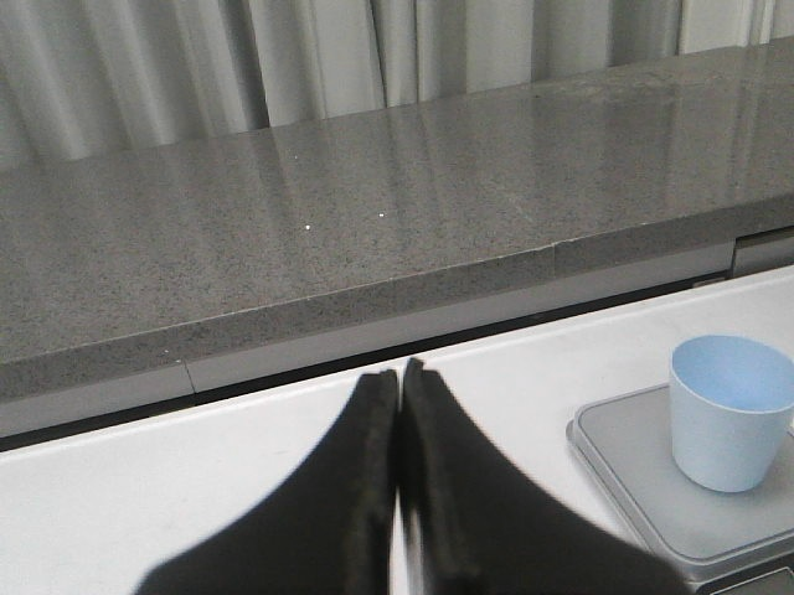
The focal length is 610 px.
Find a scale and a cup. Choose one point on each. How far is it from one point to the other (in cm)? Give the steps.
Scale: pixel (728, 542), depth ≈ 37.5 cm
Cup: pixel (732, 383), depth ≈ 40.9 cm
Gap in the image plane ≈ 9.3 cm
Depth gap = 40.9 − 37.5 = 3.4 cm
Straight-line distance = √(gap in the image plane² + depth gap²) = √(9.3² + 3.4²) = 9.9 cm
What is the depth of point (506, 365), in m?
0.595
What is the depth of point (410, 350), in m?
0.632
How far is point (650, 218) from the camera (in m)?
0.621
